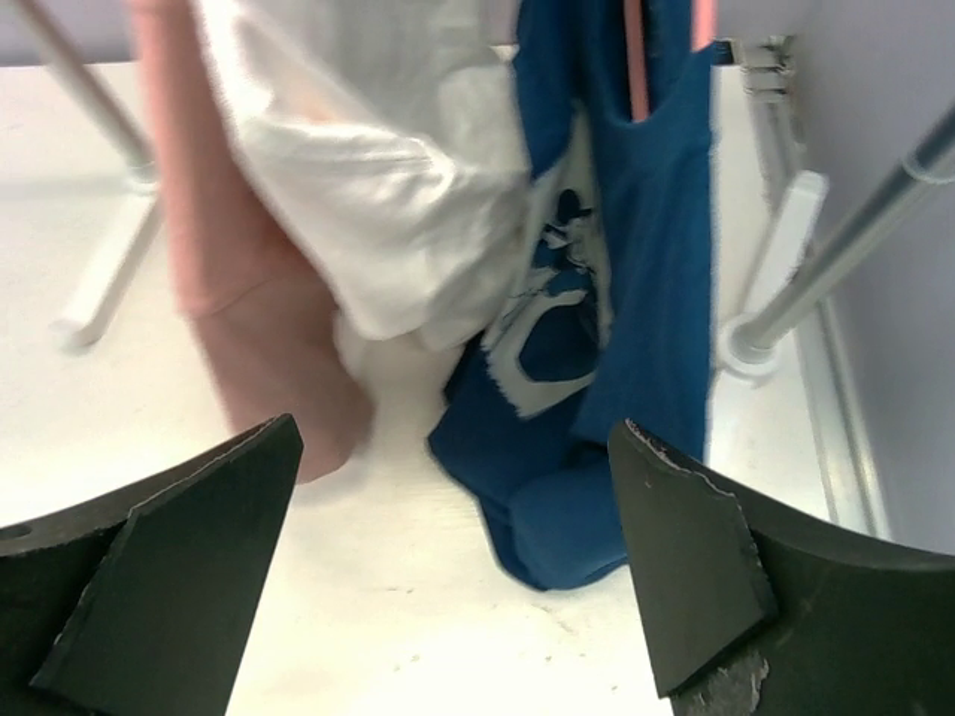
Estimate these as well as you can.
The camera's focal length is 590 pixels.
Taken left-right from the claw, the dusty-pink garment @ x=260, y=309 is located 4.1 inches left.
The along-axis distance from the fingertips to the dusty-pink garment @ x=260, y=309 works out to 5.0 inches.
